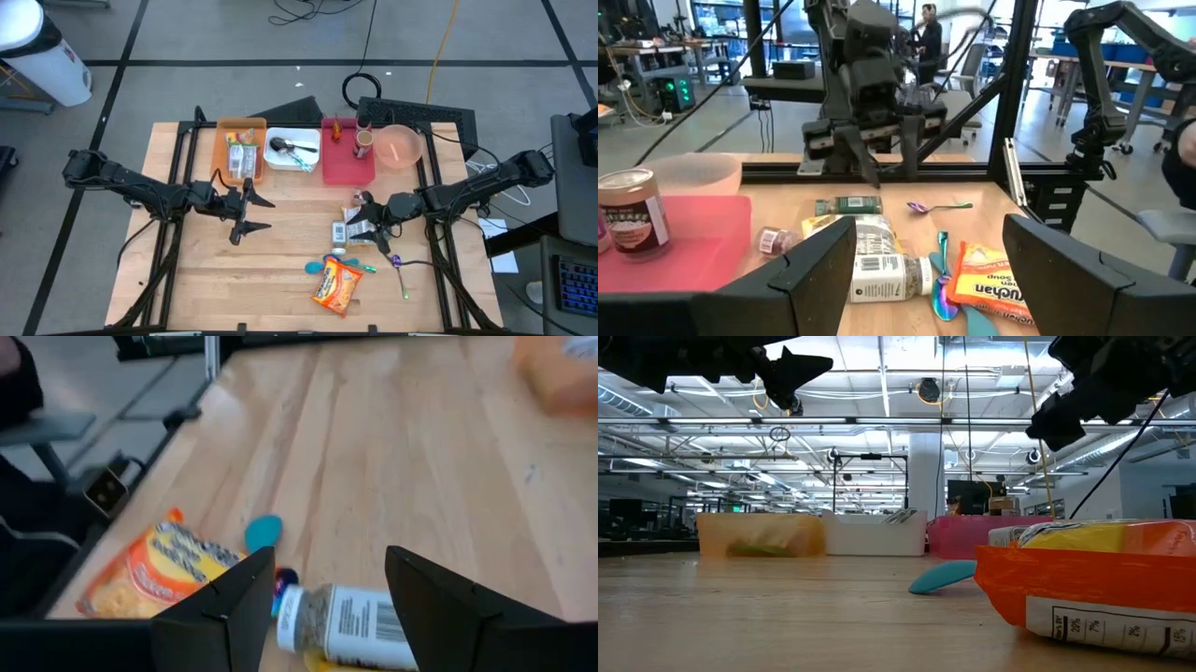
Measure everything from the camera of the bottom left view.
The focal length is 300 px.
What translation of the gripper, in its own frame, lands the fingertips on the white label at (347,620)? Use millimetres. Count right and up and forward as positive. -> (19, -78, 55)
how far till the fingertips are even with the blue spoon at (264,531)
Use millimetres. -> 165
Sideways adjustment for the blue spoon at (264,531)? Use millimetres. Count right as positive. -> -46
